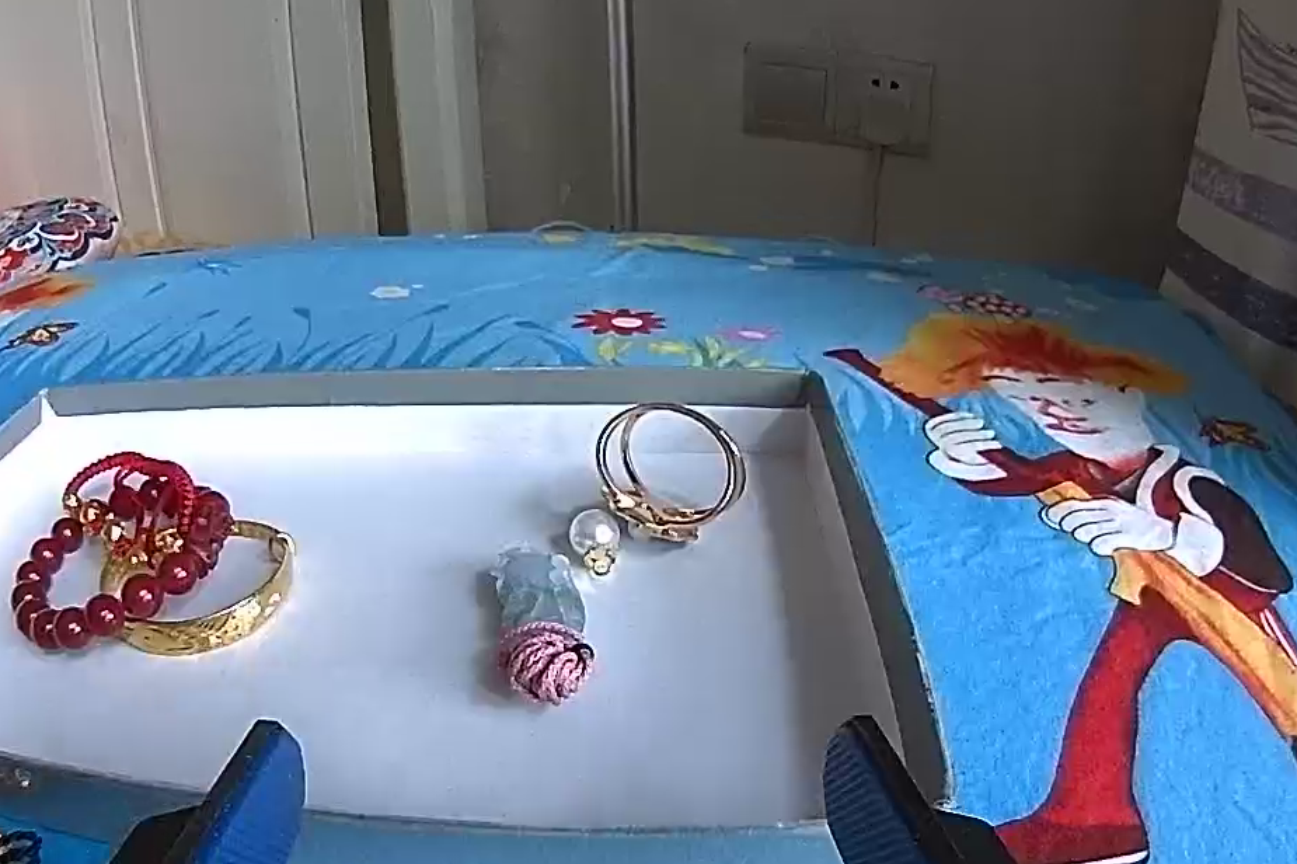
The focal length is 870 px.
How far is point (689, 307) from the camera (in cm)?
41.2
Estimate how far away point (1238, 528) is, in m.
0.247
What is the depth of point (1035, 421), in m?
0.308
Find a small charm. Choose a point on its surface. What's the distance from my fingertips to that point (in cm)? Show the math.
Where the fingertips would meet: at (571, 757), depth ≈ 12.9 cm
Small charm: at (546, 657), depth ≈ 18.9 cm
Ahead = object depth - fingertip depth = 18.9 - 12.9 = 6.0 cm
Right of the fingertips ≈ -0.5 cm
Down from the fingertips ≈ -0.6 cm
Straight-line distance = √(ahead² + right² + down²) = √(6.0² + (-0.5)² + (-0.6)²) = 6.1 cm
